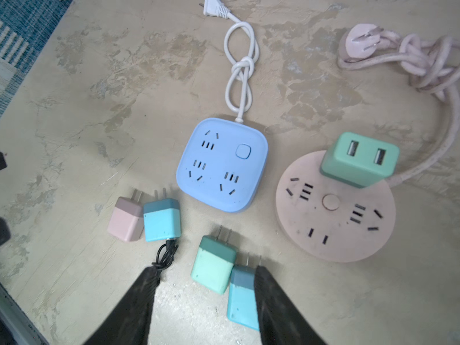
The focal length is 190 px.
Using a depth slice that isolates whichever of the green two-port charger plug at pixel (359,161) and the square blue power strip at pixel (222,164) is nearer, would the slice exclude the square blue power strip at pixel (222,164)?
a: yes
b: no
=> a
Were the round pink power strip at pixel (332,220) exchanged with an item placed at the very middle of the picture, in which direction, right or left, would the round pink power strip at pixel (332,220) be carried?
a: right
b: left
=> b
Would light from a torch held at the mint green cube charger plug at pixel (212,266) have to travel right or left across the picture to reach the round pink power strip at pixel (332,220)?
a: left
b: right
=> b
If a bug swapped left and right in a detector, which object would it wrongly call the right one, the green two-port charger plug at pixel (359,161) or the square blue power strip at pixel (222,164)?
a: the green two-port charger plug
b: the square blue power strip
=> b
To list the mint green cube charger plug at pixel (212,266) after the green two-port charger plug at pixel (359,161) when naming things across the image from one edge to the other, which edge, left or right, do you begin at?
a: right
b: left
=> a
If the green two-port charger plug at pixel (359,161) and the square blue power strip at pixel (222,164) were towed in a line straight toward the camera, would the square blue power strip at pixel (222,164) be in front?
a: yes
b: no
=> b
